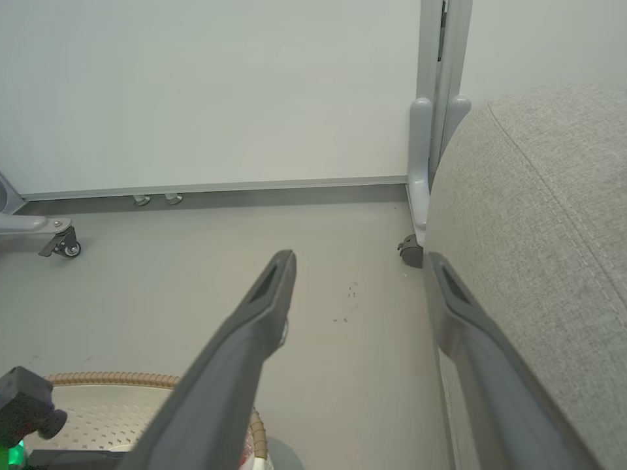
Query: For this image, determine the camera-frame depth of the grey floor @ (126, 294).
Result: 62.7 centimetres.
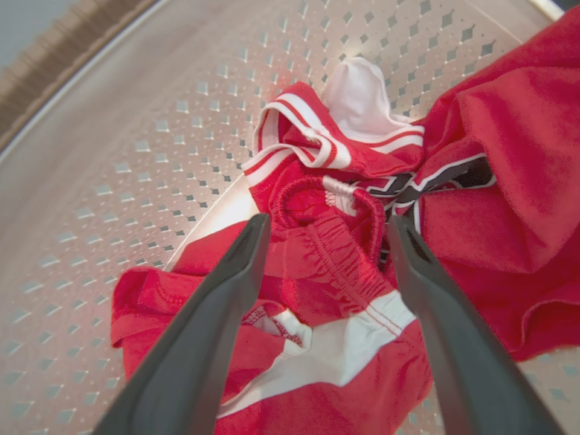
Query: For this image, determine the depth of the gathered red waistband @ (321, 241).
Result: 14.3 centimetres.
